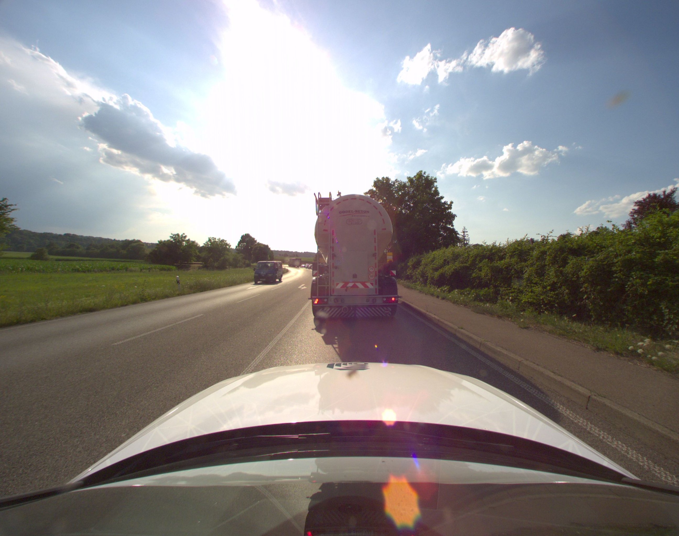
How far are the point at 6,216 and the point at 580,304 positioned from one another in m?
44.8

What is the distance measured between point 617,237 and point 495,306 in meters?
2.99

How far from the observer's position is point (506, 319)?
257 inches

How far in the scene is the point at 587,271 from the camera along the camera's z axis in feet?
18.3

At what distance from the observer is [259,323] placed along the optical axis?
7100mm

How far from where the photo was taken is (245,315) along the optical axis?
826 centimetres

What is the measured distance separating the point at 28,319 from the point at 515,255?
15.1 meters

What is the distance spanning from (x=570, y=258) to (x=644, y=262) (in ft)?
5.07

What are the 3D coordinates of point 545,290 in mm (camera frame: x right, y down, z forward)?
(5258, 615, 6649)

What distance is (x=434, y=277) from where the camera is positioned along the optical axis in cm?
1343

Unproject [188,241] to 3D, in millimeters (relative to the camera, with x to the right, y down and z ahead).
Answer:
(-44771, -7087, 72919)

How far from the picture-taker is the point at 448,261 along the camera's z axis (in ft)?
45.8

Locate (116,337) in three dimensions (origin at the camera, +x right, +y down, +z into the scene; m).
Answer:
(-5.02, 1.54, 5.61)

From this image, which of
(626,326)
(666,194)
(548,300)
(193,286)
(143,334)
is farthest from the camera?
(666,194)

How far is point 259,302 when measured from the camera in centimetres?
1110

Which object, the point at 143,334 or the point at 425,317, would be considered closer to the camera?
the point at 143,334

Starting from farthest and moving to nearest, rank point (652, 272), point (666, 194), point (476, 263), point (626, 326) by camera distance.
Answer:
point (666, 194), point (476, 263), point (626, 326), point (652, 272)

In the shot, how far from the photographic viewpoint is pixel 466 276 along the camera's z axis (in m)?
11.0

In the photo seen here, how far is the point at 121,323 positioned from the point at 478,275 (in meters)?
11.9

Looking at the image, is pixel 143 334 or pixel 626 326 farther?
pixel 143 334

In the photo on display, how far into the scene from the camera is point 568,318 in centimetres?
592

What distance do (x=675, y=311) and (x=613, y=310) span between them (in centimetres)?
102

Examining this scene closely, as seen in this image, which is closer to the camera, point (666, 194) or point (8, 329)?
point (8, 329)
